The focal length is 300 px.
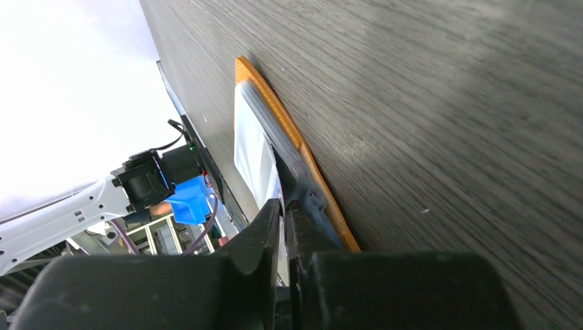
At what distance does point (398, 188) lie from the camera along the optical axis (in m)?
0.09

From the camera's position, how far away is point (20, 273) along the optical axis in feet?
2.05

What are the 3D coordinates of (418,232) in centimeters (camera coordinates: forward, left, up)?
(8.7, -3.8, -1.9)

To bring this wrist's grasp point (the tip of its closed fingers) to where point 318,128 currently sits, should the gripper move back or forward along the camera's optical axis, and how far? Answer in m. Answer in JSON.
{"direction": "back", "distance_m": 0.032}

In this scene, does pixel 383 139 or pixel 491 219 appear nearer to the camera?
pixel 491 219

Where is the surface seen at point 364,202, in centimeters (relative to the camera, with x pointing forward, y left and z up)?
(10.8, -2.8, -1.2)

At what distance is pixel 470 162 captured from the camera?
6.3 centimetres

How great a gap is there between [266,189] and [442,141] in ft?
0.37

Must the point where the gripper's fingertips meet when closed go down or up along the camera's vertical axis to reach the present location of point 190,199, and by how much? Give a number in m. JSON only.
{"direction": "down", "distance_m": 0.073}

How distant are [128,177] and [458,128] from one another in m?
0.50

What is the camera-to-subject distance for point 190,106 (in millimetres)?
470

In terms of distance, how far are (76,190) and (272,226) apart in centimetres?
89.6

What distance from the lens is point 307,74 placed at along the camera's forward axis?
108 mm

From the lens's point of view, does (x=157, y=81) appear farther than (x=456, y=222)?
Yes

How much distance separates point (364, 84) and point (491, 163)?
0.04 m

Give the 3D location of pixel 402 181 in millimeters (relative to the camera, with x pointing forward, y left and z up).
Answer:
(85, -33, -4)

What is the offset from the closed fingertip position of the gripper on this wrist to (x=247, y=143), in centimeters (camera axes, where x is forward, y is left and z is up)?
(2.1, 2.0, 3.3)

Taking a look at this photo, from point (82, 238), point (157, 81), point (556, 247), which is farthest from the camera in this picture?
point (82, 238)

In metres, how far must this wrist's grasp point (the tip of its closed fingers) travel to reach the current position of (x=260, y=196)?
0.04

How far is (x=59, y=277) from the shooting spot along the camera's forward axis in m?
0.03

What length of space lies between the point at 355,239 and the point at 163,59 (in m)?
0.54

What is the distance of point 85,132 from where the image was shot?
71.5cm

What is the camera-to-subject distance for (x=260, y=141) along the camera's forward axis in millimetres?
151

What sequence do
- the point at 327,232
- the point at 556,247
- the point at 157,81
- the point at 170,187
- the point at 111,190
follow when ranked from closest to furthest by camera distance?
the point at 556,247 < the point at 327,232 < the point at 111,190 < the point at 170,187 < the point at 157,81

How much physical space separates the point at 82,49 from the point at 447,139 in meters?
0.74

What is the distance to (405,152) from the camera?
79 millimetres

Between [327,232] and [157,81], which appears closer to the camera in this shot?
[327,232]
